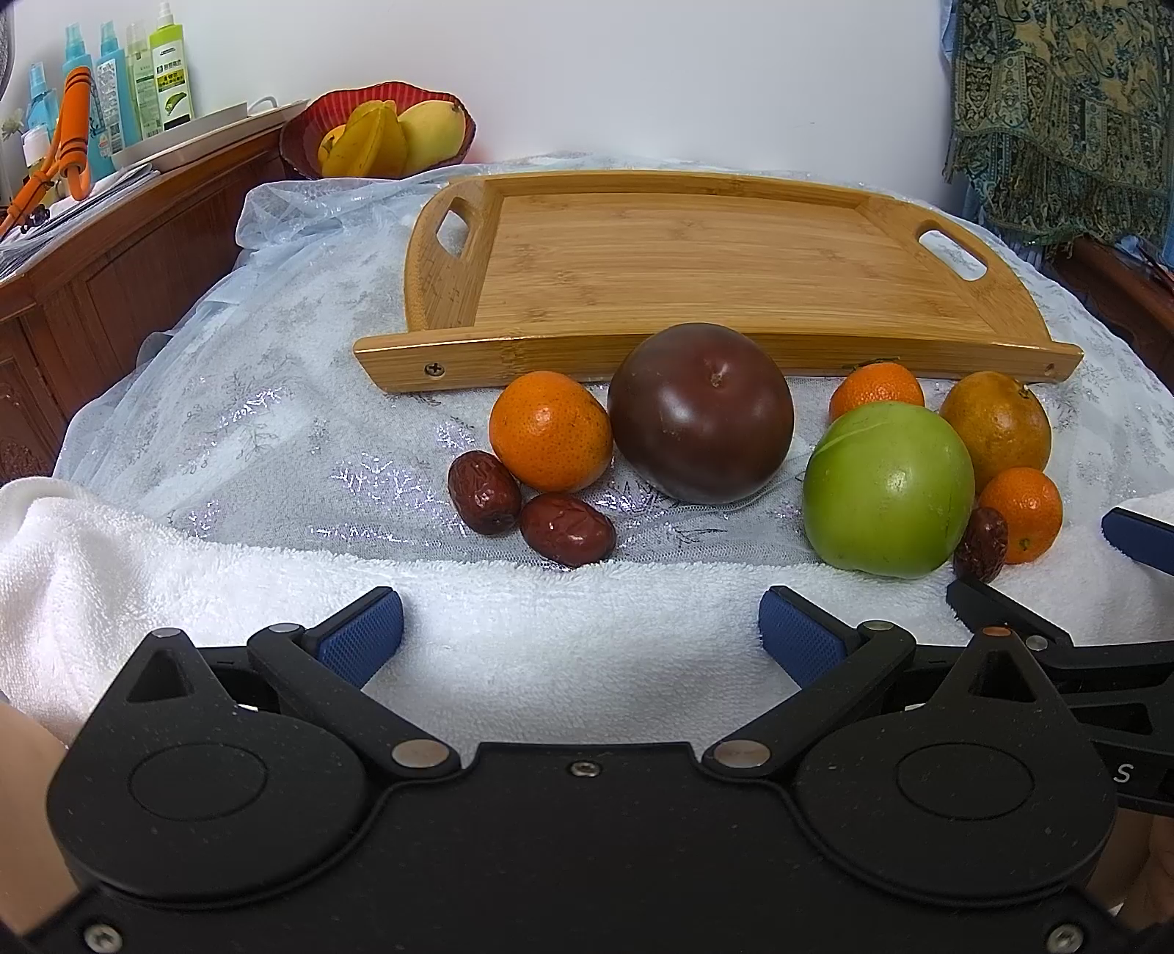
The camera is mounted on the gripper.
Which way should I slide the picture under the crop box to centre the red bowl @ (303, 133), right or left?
right
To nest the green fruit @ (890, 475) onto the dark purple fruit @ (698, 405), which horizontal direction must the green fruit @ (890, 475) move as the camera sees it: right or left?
left
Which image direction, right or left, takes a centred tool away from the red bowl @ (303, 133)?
right
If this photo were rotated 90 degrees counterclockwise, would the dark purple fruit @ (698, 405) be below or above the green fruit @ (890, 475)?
below
